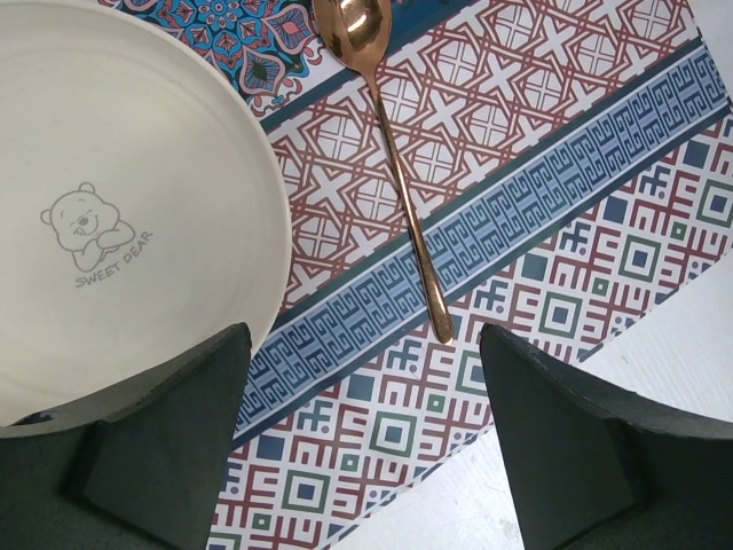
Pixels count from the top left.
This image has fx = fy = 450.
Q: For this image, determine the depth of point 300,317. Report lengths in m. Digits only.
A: 0.25
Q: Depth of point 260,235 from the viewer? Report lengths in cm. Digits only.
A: 23
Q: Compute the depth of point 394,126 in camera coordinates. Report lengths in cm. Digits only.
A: 25
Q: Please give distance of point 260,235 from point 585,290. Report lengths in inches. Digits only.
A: 8
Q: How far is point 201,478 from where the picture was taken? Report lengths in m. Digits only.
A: 0.11
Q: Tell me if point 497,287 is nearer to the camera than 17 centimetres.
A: no
